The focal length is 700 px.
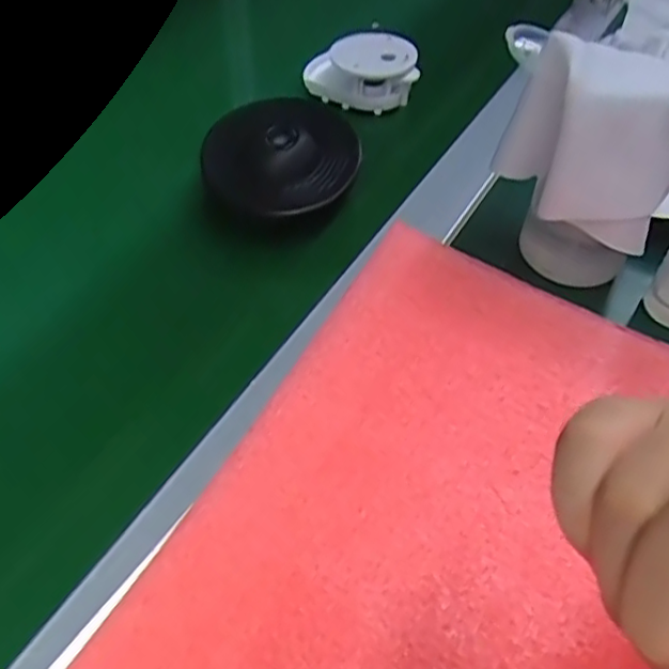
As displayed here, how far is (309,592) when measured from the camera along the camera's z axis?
26.7 cm

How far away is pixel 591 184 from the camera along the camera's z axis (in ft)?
1.15

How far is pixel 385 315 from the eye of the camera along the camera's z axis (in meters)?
0.36

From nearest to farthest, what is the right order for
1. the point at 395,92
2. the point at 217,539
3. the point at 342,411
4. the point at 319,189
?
the point at 217,539
the point at 342,411
the point at 319,189
the point at 395,92

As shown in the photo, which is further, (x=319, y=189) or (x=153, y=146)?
(x=153, y=146)

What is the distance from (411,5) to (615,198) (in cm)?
79.2

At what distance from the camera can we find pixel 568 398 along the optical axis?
331mm

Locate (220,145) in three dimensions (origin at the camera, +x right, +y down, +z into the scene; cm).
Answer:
(-6.9, -11.4, 42.4)

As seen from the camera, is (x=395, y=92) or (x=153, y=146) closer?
(x=395, y=92)

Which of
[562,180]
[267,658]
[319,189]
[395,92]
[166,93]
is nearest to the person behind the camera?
[267,658]

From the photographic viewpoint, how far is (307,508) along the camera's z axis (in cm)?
29.1

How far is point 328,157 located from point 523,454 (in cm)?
21.3

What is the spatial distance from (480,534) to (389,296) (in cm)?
13.2

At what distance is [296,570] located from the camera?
0.27m

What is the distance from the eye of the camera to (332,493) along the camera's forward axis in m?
0.30

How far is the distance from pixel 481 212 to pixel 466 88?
0.68m

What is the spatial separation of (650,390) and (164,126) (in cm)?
87.1

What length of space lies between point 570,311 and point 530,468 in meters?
0.10

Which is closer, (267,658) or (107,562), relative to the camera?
(267,658)

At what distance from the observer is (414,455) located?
308mm

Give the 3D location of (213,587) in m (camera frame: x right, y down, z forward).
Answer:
(-0.046, 0.096, 0.266)

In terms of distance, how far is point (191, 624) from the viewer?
257 millimetres

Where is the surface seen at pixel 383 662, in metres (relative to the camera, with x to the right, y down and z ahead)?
(0.017, 0.117, 0.251)
